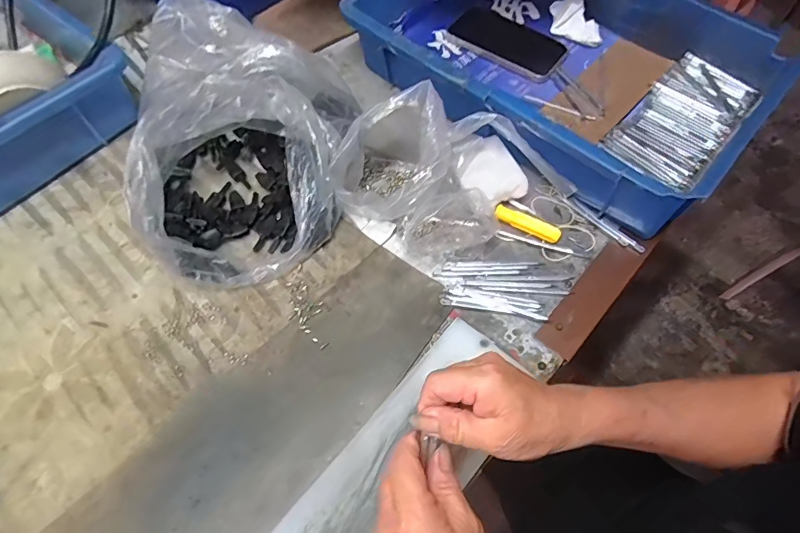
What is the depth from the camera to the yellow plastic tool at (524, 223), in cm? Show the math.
Opposite edges: (495, 208), (560, 238)
True size across the view ~ 7.4 cm
Apparent size = sqrt((560 - 495)**2 + (238 - 208)**2) = 72 px
Focal length ~ 440 px
Distance from the camera = focal length * true size / apparent size = 440 * 7.4 / 72 = 45.2 cm
